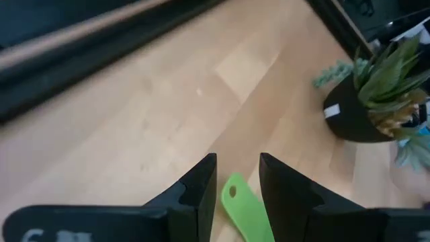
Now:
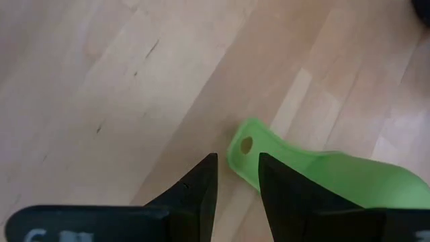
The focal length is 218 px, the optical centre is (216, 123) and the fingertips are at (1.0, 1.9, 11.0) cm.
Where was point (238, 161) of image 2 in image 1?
[227, 201]
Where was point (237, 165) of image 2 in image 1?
[227, 204]
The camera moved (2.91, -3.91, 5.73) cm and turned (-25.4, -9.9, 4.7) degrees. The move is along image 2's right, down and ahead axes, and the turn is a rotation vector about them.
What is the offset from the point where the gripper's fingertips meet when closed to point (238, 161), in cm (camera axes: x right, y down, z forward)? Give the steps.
In image 1: (227, 201)
Lens distortion: small
Corrected for the turn = (227, 201) rotated by (25.4, 9.9, -4.7) degrees = (267, 99)
Shift in y = 99 − 161 = -62 px
Pixels from centre = 99 − 123 = -24 px
Depth = (focal length × move down − pixels from centre × move ahead) / shift = (218 × (-3.91) − (-24) × 5.73) / (-62) = (-852.38 − (-137.52)) / (-62) = -714.86 / (-62) = 11.5 cm
Right of the camera = (x − centre x) × depth / focal length = (238 − 216) × 11.5 / 218 = 1.2 cm
Down from the camera = (y − centre y) × depth / focal length = (161 − 123) × 11.5 / 218 = 2.0 cm
From the fingertips = (right, down, depth) − fingertips = (1.2, 2.0, 11.5) − (1.0, 1.9, 11.0) = (0.2, 0.1, 0.5) cm
Would the fingertips close on that exact spot? yes
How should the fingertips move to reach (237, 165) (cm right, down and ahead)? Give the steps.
In image 1: (227, 204)
Lens distortion: small
Corrected for the turn = (227, 204) rotated by (25.4, 9.9, -4.7) degrees = (267, 102)
Shift in y = 102 − 165 = -63 px
Pixels from centre = 102 − 123 = -21 px
Depth = (focal length × move down − pixels from centre × move ahead) / shift = (218 × (-3.91) − (-21) × 5.73) / (-63) = (-852.38 − (-120.33)) / (-63) = -732.05 / (-63) = 11.6 cm
Right of the camera = (x − centre x) × depth / focal length = (237 − 216) × 11.6 / 218 = 1.1 cm
Down from the camera = (y − centre y) × depth / focal length = (165 − 123) × 11.6 / 218 = 2.2 cm
From the fingertips = (right, down, depth) − fingertips = (1.1, 2.2, 11.6) − (1.0, 1.9, 11.0) = (0.1, 0.3, 0.6) cm
Would the fingertips close on that exact spot? maybe
